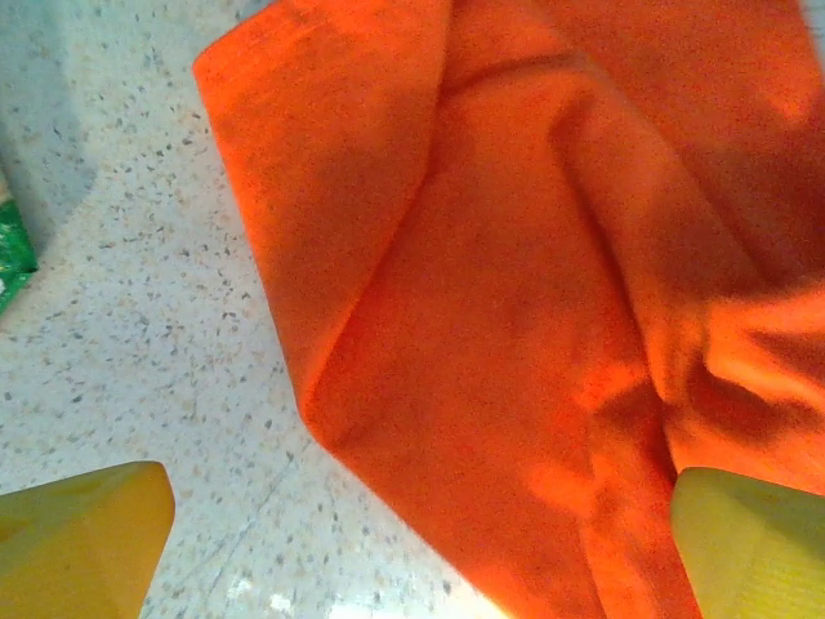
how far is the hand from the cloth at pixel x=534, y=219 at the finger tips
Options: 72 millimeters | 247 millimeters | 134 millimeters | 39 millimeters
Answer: 134 millimeters
